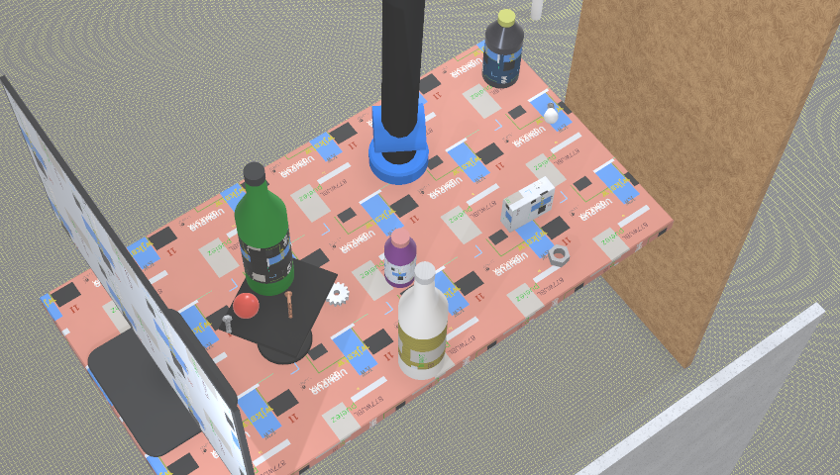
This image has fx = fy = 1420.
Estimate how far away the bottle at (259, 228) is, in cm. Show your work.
True size ≈ 7.3 cm
Edges: (237, 232), (287, 225)
Size in pixels = √((287 − 237)² + (232 − 225)²) = 50 px
Depth = focal length × true size / size in pixels = 1420 × 7.3 / 50 = 207.3 cm
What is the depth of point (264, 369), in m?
2.298
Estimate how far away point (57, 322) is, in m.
2.334
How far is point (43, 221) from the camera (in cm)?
345.5
